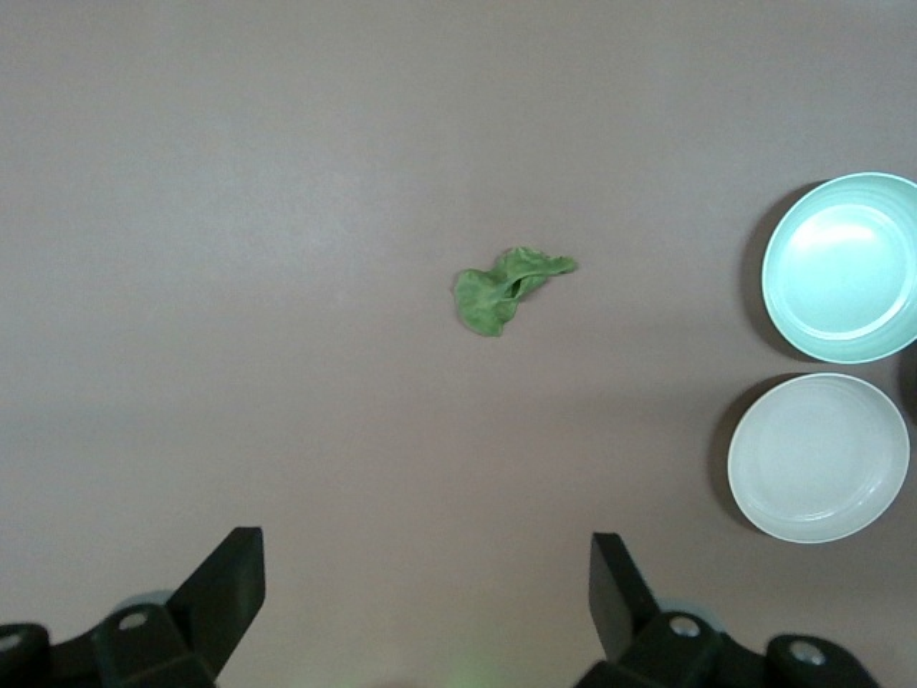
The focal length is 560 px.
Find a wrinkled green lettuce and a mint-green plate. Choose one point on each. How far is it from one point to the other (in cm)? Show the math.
Wrinkled green lettuce: at (489, 294), depth ≈ 59.9 cm
Mint-green plate: at (838, 273), depth ≈ 59.3 cm
Offset in the image plane ≈ 37.7 cm
Depth offset = 59.9 − 59.3 = 0.6 cm
Straight-line distance = √(offset in the image plane² + depth offset²) = √(37.7² + 0.6²) = 37.7 cm
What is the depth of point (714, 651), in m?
0.099
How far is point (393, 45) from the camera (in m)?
0.576
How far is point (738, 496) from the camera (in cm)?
62.1
